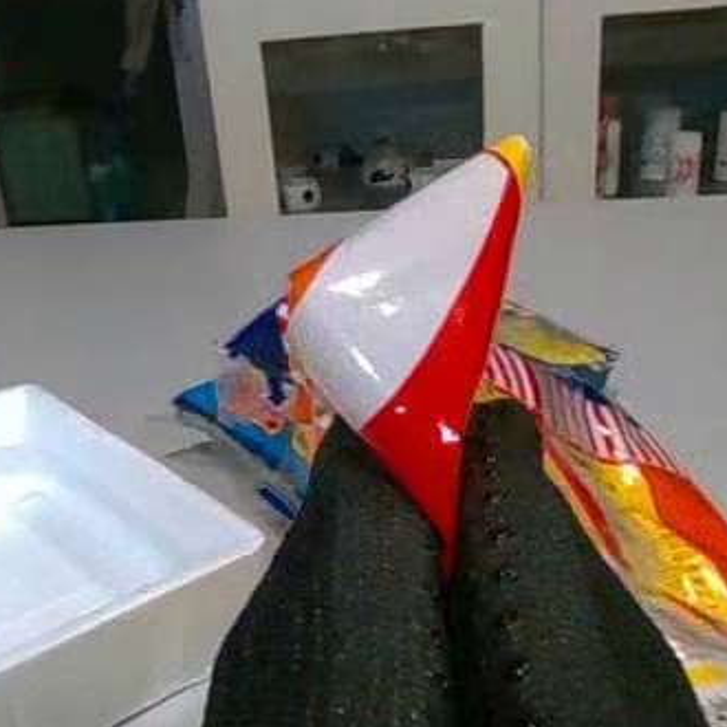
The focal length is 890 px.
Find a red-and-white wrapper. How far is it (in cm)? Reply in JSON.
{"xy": [417, 324], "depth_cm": 7.7}
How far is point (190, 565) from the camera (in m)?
0.219
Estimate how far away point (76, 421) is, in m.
0.295
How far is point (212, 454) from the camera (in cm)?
33.7
